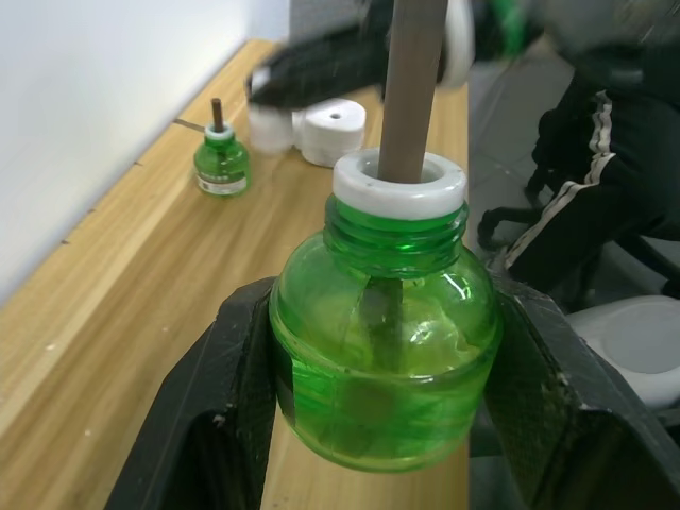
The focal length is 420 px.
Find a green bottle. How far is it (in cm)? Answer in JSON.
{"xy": [386, 316], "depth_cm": 6.8}
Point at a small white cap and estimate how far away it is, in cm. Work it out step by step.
Pixel: (438, 197)
Endpoints: (334, 178), (465, 191)
Size in pixels = sqrt((465 - 334)^2 + (191 - 178)^2) = 132 px
Actual size ≈ 2.1 cm
Depth = focal length * actual size / size in pixels = 420 * 2.1 / 132 = 6.7 cm
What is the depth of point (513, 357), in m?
0.073
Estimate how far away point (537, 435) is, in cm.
6.6
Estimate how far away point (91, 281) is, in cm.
26.9
